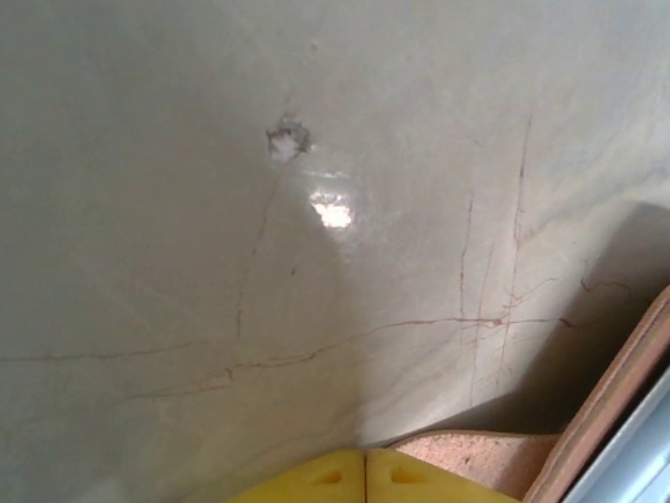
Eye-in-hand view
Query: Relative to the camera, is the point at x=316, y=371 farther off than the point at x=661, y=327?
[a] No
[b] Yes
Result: a
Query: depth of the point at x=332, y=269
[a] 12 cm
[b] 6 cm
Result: b
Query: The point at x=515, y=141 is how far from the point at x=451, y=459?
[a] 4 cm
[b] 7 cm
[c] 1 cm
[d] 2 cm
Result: b
